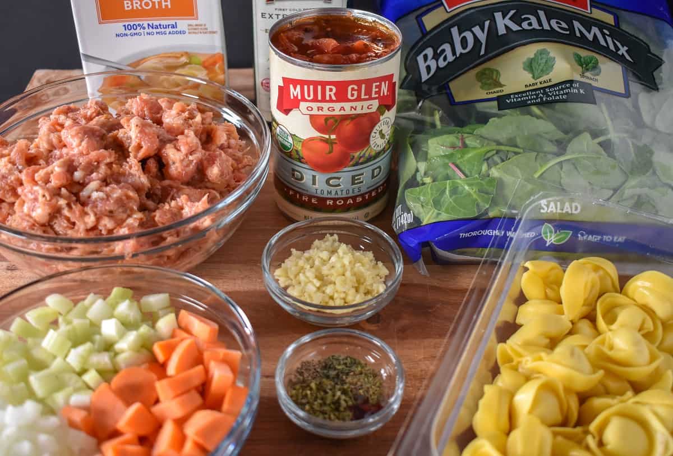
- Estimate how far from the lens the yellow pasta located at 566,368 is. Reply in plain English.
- 47.5 cm from the camera.
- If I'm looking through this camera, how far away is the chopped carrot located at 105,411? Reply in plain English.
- The chopped carrot located at 105,411 sits about 46.0 cm away.
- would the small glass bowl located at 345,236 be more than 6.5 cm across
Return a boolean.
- True
